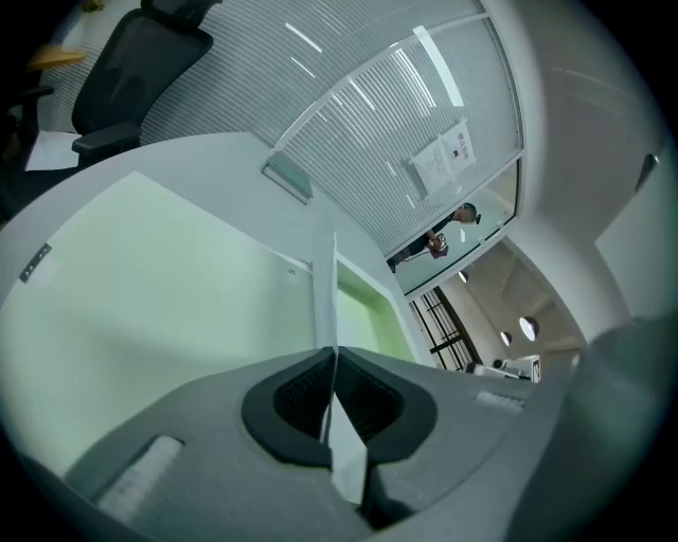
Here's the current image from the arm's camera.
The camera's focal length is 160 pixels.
the spot at 448,179 z-depth = 865 mm
camera depth of the spot at 367,342 = 275 mm
more distant of the spot at 422,254 / the spot at 222,170 = the spot at 422,254
measured depth of the spot at 476,216 = 1220 mm
